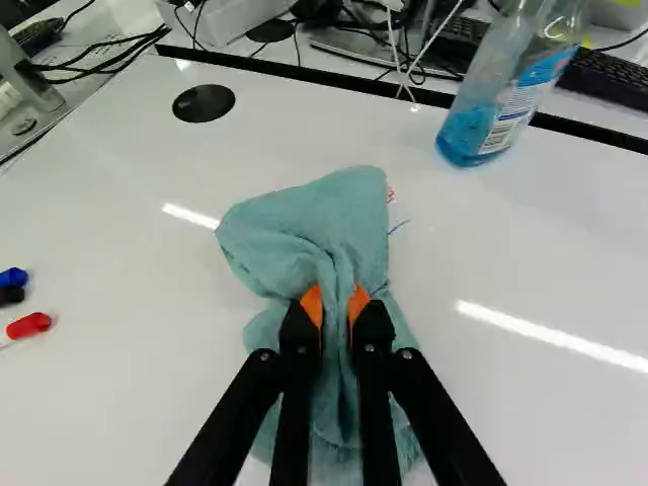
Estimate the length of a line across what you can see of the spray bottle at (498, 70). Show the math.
Actual size ≈ 7.8 cm
Edges: (473, 56), (544, 95)
Size in the image = √((544 − 473)² + (95 − 56)²) = 81 px
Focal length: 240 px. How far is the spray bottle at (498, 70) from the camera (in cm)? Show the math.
Depth = focal length × actual size ÷ size in the image = 240 × 7.8 ÷ 81 = 23.1 cm
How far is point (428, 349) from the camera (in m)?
0.202
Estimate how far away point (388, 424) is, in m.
0.092
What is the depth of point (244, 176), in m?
0.288
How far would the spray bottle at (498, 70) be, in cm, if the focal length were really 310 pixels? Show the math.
Depth = focal length × actual size ÷ size in the image = 310 × 7.8 ÷ 81 = 29.9 cm
